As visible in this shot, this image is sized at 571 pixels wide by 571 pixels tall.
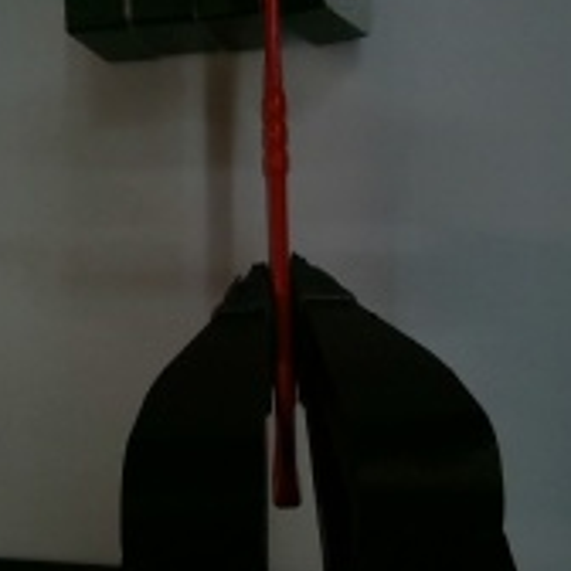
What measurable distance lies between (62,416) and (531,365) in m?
0.176

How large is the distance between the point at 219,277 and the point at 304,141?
0.161 ft

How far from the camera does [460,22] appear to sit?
18.6 cm

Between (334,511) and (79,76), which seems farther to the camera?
(79,76)

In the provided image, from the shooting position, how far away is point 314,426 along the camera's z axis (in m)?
0.117

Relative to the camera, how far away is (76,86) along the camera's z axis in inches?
7.65

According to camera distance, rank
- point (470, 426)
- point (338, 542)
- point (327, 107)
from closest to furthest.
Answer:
point (470, 426), point (338, 542), point (327, 107)

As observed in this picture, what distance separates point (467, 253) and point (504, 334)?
0.026 meters

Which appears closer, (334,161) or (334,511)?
(334,511)

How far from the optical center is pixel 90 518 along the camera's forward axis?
0.209m

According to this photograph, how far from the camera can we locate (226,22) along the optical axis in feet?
0.509

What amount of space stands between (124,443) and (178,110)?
98 mm

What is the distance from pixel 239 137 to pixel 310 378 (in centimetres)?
10.7

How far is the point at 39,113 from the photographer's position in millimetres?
196

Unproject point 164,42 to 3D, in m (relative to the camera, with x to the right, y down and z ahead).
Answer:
(-0.040, -0.061, 0.172)

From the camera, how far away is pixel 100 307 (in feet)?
0.661

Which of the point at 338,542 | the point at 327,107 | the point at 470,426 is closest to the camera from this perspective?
the point at 470,426

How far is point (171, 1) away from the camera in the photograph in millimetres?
152

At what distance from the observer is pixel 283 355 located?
0.114 metres

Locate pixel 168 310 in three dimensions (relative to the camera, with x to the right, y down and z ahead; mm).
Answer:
(-45, 7, 200)

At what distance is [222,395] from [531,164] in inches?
5.92

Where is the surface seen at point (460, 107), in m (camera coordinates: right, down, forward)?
(0.062, -0.048, 0.189)
